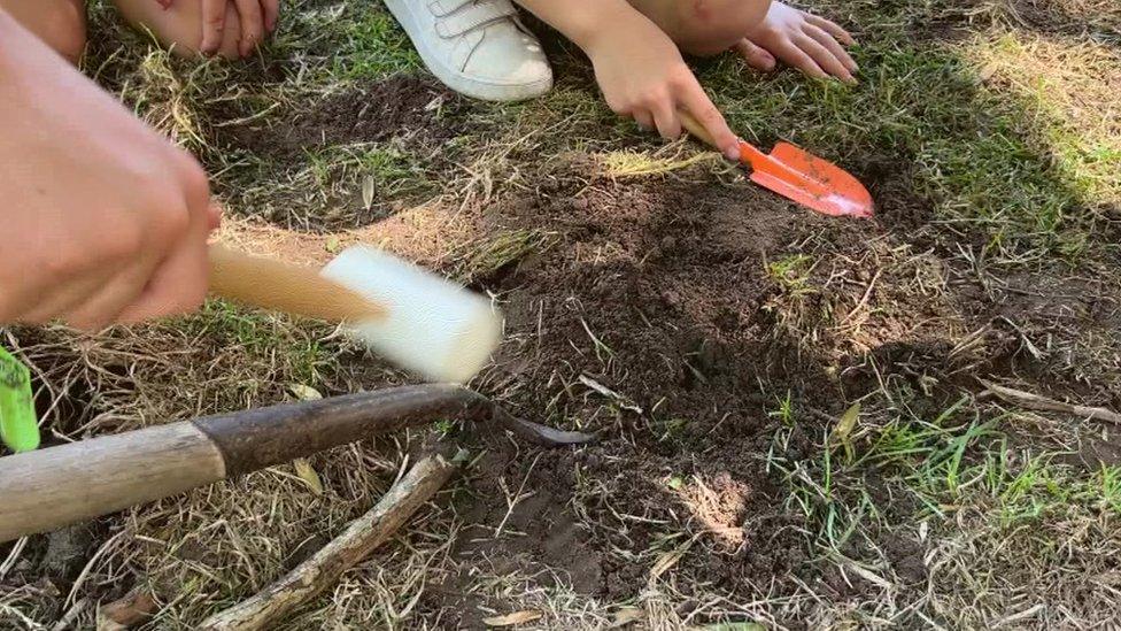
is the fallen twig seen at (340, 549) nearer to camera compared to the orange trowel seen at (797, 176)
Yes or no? Yes.
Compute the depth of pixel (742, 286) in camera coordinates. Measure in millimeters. 847 mm.
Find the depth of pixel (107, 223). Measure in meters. 0.481 m.
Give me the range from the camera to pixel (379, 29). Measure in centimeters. 108.1 cm.
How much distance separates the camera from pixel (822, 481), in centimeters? 77.3 cm.
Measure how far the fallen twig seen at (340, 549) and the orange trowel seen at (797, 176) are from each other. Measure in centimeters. 40.7 cm.
